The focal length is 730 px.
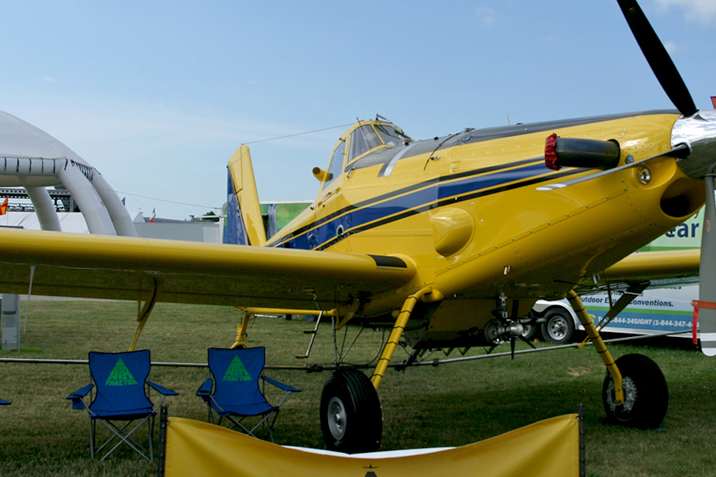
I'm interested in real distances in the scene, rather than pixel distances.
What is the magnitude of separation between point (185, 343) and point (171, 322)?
18.3ft

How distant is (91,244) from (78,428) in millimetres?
2835

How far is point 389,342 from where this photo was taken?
732 cm

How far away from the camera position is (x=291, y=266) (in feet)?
23.1

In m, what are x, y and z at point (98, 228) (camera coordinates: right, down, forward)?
(-10.90, -0.41, 32.22)

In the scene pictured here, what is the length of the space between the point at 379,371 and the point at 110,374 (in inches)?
102

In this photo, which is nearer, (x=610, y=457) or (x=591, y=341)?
(x=610, y=457)

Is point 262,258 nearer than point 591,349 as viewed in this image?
Yes

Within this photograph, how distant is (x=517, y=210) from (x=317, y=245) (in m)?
3.50

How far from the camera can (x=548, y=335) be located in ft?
57.8

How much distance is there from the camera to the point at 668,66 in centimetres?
590

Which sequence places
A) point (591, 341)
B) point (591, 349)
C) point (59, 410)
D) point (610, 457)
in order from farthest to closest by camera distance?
point (591, 349)
point (59, 410)
point (591, 341)
point (610, 457)

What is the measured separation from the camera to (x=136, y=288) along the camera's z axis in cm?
841

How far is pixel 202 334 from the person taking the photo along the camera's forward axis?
18.8m

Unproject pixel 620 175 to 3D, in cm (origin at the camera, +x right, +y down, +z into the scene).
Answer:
(226, -54, 610)

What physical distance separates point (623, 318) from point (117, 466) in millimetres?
12242

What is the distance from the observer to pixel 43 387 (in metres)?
10.9

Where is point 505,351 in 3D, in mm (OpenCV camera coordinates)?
(3279, 2519, 15990)

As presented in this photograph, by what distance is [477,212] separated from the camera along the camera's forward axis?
7.00 meters

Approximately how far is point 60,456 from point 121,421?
145 centimetres

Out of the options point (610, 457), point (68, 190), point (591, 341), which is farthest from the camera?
point (68, 190)

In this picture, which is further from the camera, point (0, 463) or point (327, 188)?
point (327, 188)

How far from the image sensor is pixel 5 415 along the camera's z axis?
900 centimetres
